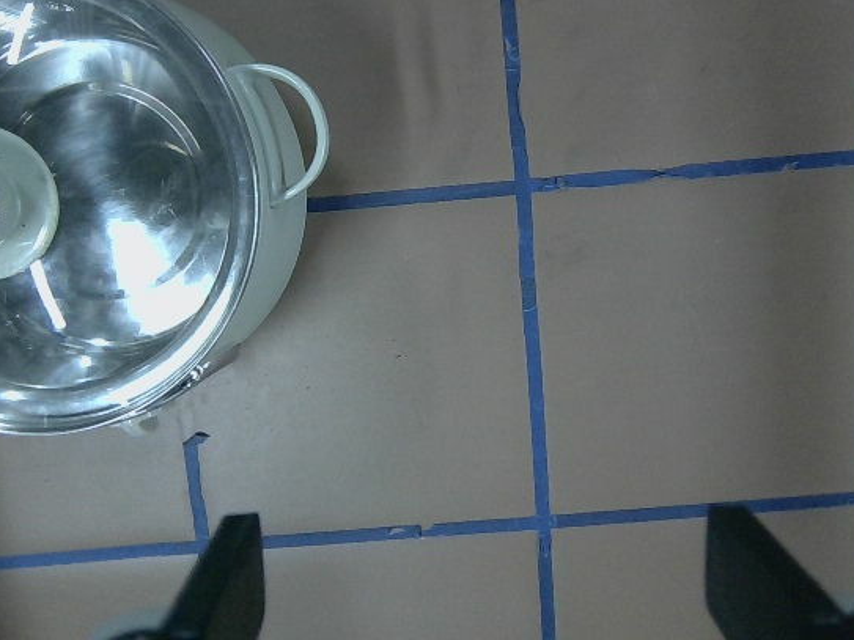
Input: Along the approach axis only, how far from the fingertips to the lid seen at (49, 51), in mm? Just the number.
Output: 288
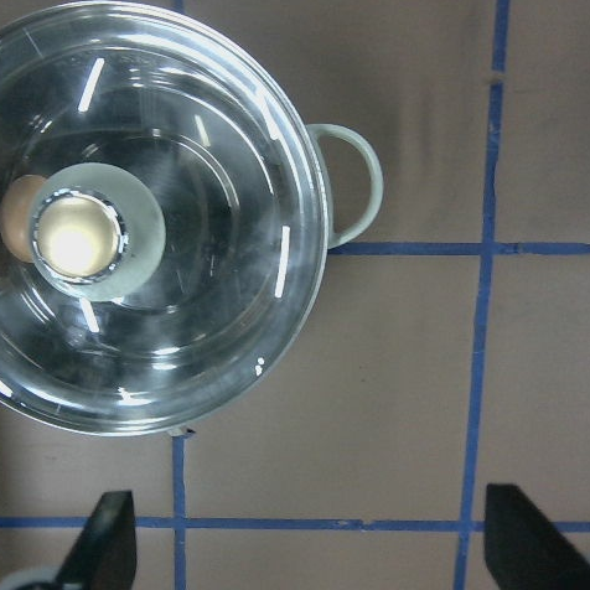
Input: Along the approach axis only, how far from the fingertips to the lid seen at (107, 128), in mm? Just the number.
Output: 258
